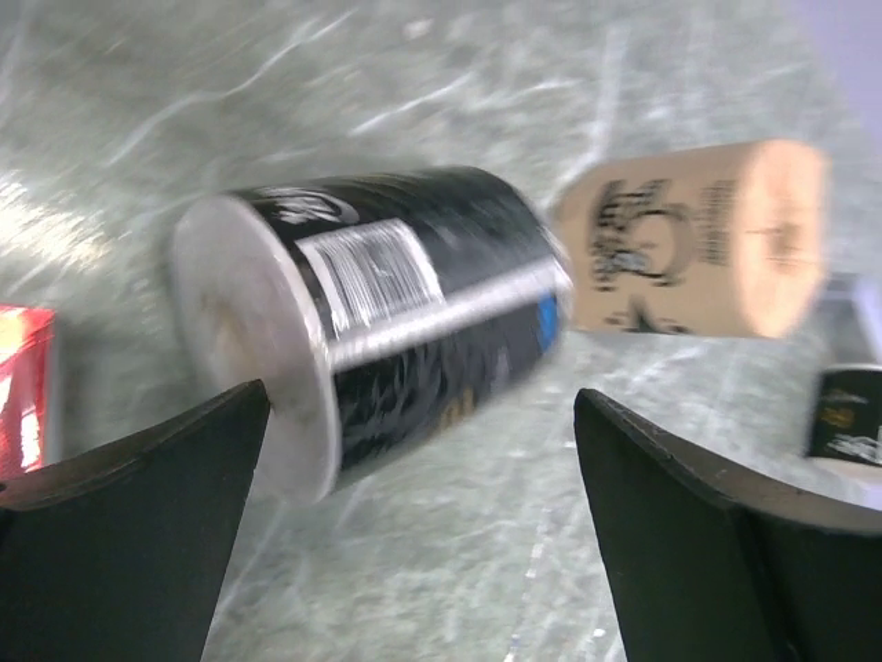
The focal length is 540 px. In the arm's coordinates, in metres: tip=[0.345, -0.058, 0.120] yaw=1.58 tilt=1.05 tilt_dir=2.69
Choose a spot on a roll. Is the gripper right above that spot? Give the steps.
Roll: pixel (387, 317)
Spot straight below the gripper: (408, 397)
Gap right in the picture ≈ -0.009 m
Gap up in the picture ≈ 0.022 m
Picture right, in the arm's axes = (cos(yaw), sin(yaw)) = (cos(1.58), sin(1.58)) = (-0.009, 1.000)
Picture up, in the arm's axes = (-sin(yaw), cos(yaw)) = (-1.000, -0.009)
Move = gap right × picture right + gap up × picture up = -0.009 × (-0.009, 1.000) + 0.022 × (-1.000, -0.009) = (-0.022, -0.009) m
New position = tip + move = (0.345, -0.058) + (-0.022, -0.009) = (0.323, -0.067) m
Length of the move = √((-0.022)² + (-0.009)²) = 0.024 m
Lined up (within 0.02 m)? 0.024 ≥ 0.02, so no
